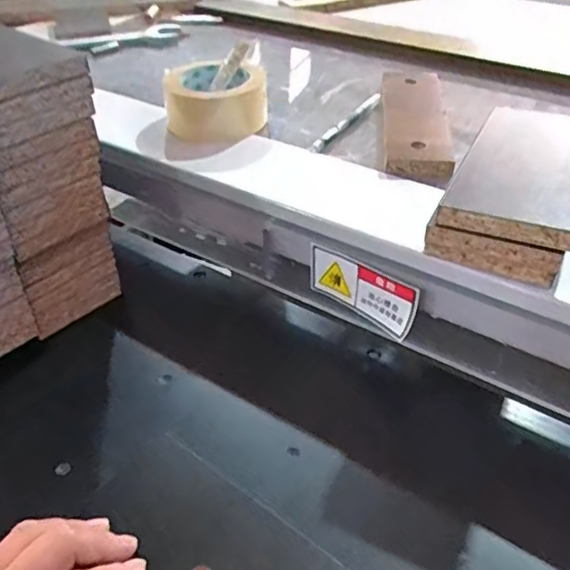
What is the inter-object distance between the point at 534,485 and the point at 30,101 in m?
0.480

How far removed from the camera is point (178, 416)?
45.9 cm

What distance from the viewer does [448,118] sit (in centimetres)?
61.1

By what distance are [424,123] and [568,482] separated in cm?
36.0

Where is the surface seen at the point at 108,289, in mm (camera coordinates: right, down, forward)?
(-173, 4, 582)

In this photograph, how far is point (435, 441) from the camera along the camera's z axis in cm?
47.9

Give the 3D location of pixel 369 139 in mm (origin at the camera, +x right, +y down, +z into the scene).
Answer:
(88, -151, 615)

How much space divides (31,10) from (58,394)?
65.4 cm

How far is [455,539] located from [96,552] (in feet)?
0.736

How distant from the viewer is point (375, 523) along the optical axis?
1.286 ft

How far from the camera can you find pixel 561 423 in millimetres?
450

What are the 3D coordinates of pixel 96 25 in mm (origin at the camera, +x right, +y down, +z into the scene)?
(-337, -465, 1061)

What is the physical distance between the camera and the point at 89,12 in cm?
102.2

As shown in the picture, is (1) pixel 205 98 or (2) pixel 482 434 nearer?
(2) pixel 482 434

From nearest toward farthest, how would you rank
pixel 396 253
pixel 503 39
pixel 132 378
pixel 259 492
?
pixel 259 492, pixel 396 253, pixel 132 378, pixel 503 39

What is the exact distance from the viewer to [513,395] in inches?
17.94

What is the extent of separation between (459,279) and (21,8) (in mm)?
791

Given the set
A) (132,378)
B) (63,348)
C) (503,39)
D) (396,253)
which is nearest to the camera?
(396,253)

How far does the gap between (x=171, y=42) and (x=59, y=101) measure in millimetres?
515

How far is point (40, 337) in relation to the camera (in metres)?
0.536

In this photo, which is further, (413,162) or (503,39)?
(503,39)

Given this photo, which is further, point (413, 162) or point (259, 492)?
point (413, 162)

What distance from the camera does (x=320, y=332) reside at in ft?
1.835
